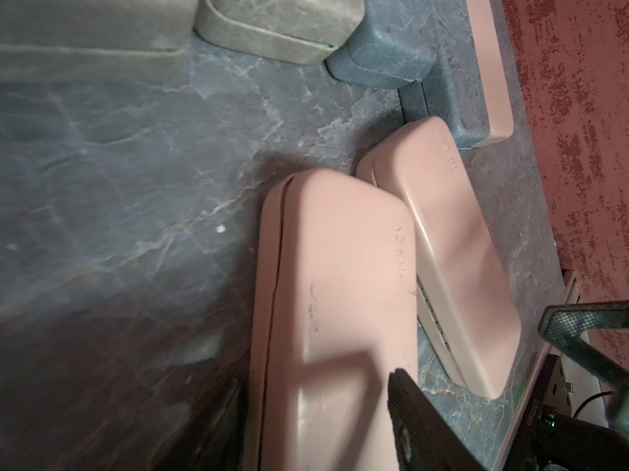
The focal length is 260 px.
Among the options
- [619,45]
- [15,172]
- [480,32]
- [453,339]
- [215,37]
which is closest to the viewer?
[15,172]

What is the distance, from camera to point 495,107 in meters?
0.212

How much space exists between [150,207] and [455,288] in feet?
0.476

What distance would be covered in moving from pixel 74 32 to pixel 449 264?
0.162m

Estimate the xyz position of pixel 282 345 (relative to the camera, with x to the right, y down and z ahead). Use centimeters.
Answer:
(-1.0, 3.2, 8.3)

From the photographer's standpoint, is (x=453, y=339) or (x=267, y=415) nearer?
(x=267, y=415)

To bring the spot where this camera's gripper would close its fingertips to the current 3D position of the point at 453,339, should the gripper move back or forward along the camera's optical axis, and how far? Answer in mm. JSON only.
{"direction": "forward", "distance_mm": 56}

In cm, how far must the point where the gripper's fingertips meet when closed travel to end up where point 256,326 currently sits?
2.9

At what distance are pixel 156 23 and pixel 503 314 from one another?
225 mm

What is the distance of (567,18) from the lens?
1.217 feet

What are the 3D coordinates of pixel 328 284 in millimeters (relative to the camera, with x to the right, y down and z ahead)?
(5, 16, 90)

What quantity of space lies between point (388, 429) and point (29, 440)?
0.106 metres

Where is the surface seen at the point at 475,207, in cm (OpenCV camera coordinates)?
(10.4, -1.7, 16.9)

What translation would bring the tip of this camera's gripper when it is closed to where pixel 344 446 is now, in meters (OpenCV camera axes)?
(0.009, 0.014, -0.009)

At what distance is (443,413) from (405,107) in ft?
0.643

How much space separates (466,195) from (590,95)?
15.95 inches

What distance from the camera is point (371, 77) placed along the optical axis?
14.8cm

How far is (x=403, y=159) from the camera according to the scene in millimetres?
128

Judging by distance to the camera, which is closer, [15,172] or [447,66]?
[15,172]

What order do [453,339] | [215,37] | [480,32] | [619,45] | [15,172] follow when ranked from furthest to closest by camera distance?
[619,45]
[480,32]
[453,339]
[215,37]
[15,172]

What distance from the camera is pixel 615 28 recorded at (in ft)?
1.123

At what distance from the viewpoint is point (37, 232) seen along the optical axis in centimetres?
7.2

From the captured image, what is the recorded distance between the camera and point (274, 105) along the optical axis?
0.401 feet

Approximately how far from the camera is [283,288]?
0.087 meters

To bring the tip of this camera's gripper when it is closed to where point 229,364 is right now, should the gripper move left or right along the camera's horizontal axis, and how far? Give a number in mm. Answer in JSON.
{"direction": "left", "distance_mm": 32}

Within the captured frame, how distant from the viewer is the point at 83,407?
0.242ft
